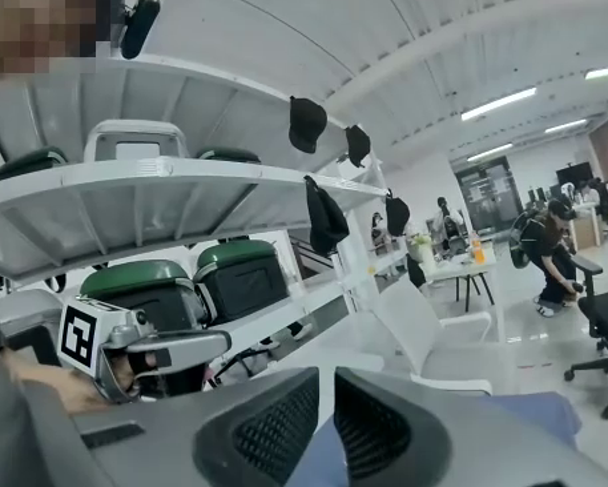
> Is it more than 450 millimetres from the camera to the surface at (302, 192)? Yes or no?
yes
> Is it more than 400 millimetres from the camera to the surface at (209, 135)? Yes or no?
yes
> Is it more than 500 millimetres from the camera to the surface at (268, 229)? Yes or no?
yes
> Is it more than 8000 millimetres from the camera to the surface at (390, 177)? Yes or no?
no
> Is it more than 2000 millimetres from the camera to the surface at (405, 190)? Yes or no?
yes
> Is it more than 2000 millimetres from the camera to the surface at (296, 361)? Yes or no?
no
